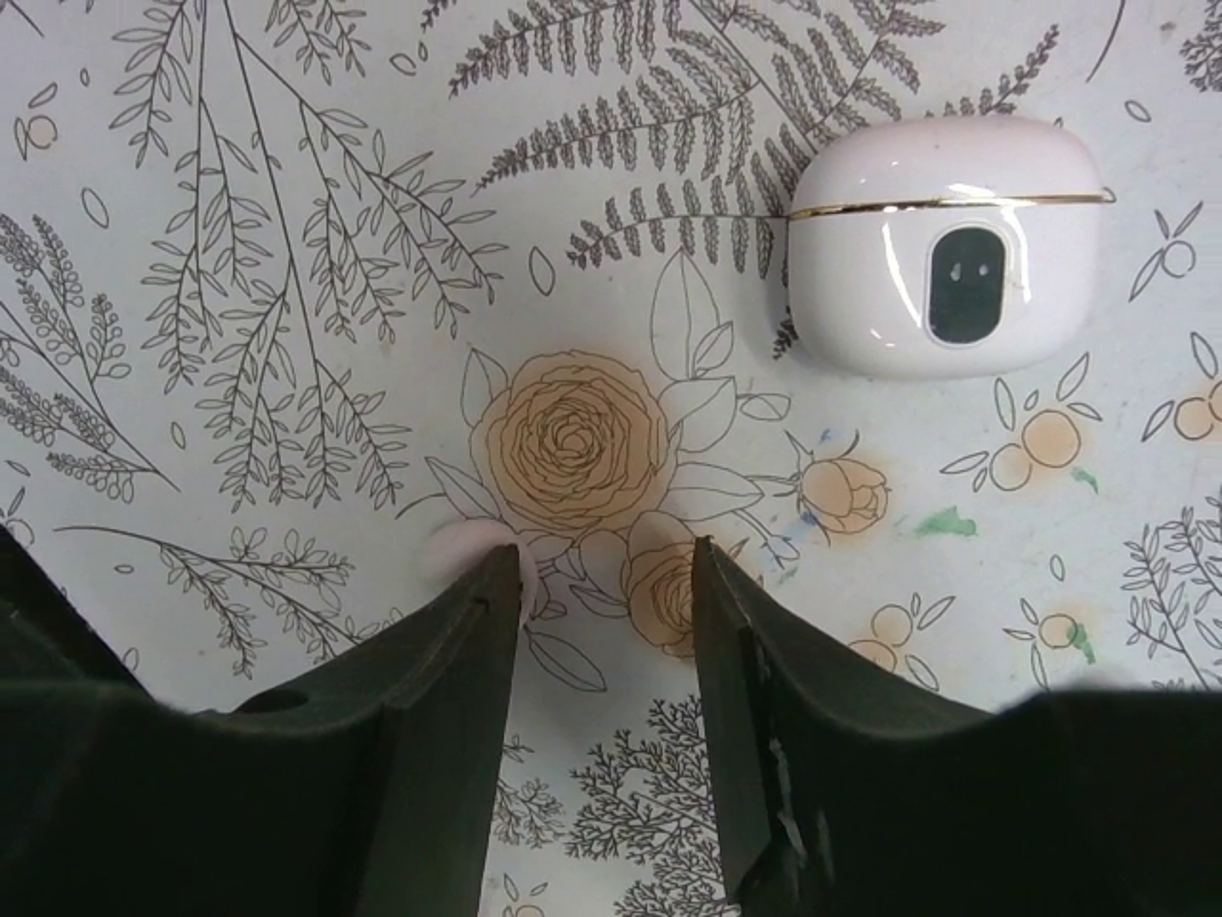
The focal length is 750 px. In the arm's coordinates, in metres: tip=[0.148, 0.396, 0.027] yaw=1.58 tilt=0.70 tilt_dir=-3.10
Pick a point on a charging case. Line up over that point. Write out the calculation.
Charging case: at (944, 234)
Where the gripper would land: (606, 547)
Gap right in the picture ≈ 0.057 m
Gap up in the picture ≈ 0.060 m
Picture right, in the arm's axes = (cos(yaw), sin(yaw)) = (cos(1.58), sin(1.58)) = (-0.009, 1.000)
Picture up, in the arm's axes = (-sin(yaw), cos(yaw)) = (-1.000, -0.009)
Move = gap right × picture right + gap up × picture up = 0.057 × (-0.009, 1.000) + 0.060 × (-1.000, -0.009) = (-0.061, 0.056) m
Goal = tip + move = (0.148, 0.396) + (-0.061, 0.056) = (0.087, 0.452) m
Length of the move = √((-0.061)² + 0.056²) = 0.083 m
Lined up to begin with (within 0.02 m)? 0.083 ≥ 0.02, so no
